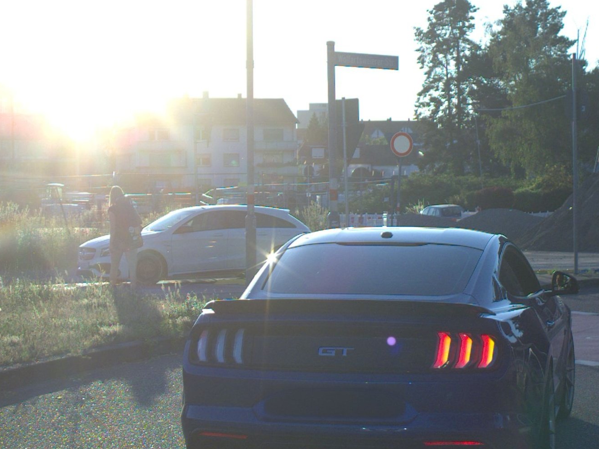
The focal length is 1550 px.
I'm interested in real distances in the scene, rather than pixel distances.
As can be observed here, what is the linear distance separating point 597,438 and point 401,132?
88.2 feet

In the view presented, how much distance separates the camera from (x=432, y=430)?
6.97m

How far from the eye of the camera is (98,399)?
41.1ft

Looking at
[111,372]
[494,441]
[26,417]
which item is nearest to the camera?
[494,441]

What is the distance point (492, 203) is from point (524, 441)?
66452 millimetres

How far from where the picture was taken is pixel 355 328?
740 centimetres

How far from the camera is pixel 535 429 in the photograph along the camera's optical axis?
289 inches

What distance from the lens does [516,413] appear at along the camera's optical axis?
7.08 metres

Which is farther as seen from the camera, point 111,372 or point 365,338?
point 111,372

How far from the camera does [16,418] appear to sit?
11.4 m

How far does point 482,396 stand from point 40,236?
27.6 metres

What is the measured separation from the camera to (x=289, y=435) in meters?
7.18

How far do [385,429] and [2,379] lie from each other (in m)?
6.14

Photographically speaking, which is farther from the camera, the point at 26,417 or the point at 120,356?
the point at 120,356

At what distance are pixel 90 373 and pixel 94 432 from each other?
2.67 metres

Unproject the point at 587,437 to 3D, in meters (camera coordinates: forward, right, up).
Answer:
(10.66, 1.97, -1.45)

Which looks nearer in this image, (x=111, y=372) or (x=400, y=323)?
(x=400, y=323)

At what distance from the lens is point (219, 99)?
33161 millimetres

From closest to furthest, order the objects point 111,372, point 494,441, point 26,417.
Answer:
point 494,441, point 26,417, point 111,372

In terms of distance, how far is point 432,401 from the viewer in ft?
23.0

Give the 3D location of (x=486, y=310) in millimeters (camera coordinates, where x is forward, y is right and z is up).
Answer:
(7739, 929, -427)

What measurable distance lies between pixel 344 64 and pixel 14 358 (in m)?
8.68

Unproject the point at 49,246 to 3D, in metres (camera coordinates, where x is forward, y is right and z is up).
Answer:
(33.89, -5.48, -0.49)
